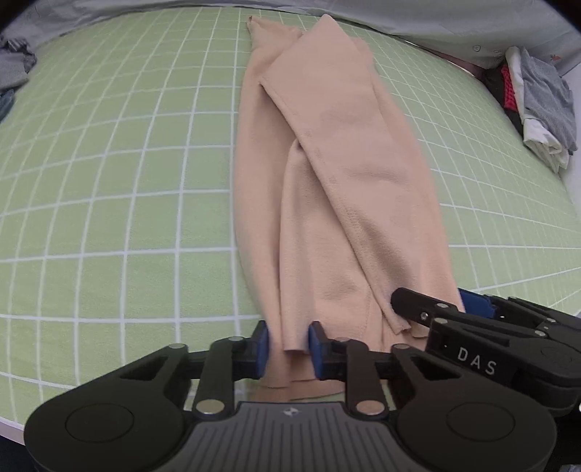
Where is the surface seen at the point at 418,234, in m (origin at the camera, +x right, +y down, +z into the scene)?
(0.093, -0.023, 0.181)

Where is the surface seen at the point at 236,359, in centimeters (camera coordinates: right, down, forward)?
(-1.9, 3.4, 9.4)

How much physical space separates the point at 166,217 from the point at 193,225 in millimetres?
20

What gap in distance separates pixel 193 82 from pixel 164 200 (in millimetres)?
146

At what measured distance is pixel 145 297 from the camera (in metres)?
0.146

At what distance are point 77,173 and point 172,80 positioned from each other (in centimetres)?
13.6

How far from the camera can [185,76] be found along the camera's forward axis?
216mm

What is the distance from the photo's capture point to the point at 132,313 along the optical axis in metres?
0.141

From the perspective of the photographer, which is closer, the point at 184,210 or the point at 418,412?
the point at 418,412

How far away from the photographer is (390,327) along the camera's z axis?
0.160 meters

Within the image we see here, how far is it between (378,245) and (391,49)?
1.562 ft

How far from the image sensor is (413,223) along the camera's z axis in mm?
181

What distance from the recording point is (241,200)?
0.560 ft

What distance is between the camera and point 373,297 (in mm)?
160

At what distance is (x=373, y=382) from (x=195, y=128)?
218mm

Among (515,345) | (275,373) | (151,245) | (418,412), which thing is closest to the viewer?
(418,412)

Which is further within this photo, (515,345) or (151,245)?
(151,245)

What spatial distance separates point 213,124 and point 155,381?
204mm

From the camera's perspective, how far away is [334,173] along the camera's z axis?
0.561 ft

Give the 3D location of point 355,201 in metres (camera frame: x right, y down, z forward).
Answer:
(0.042, -0.041, 0.167)

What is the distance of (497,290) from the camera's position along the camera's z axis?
0.220 metres

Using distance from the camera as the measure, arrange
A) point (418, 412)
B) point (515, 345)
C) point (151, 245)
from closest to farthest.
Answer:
1. point (418, 412)
2. point (515, 345)
3. point (151, 245)
